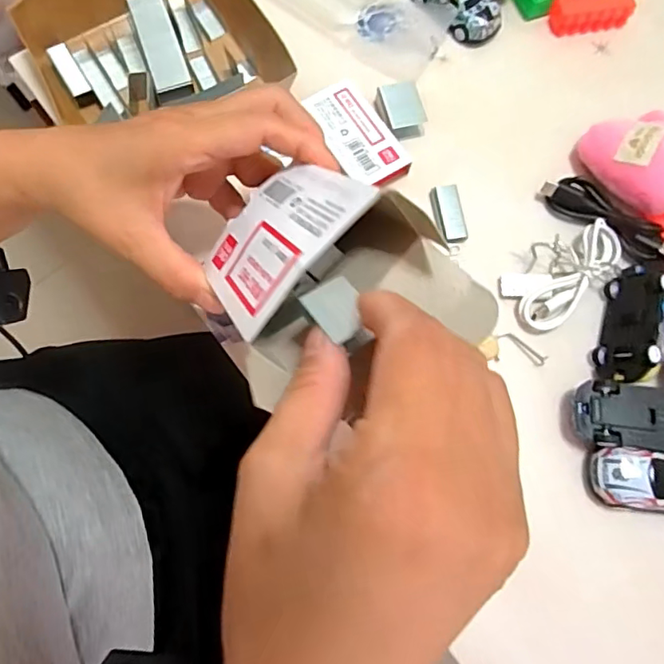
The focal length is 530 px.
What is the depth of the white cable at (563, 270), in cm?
29.2
